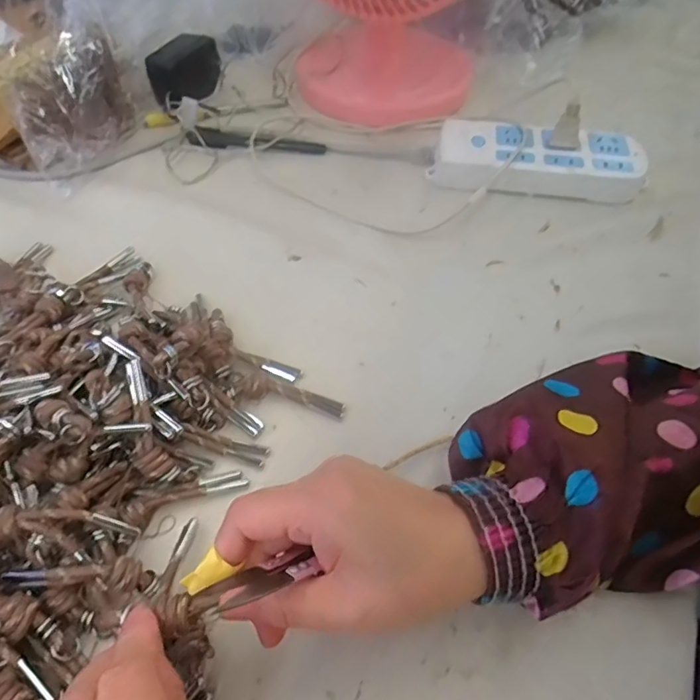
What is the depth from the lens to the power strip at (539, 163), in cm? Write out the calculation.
Edges: (435, 149), (647, 170)
Actual size across the line of sight: about 19.4 cm
Size in pixels = sqrt((647 - 435)^2 + (170 - 149)^2) = 213 px
Focal length: about 530 px
Distance = focal length * actual size / size in pixels = 530 * 19.4 / 213 = 48.3 cm
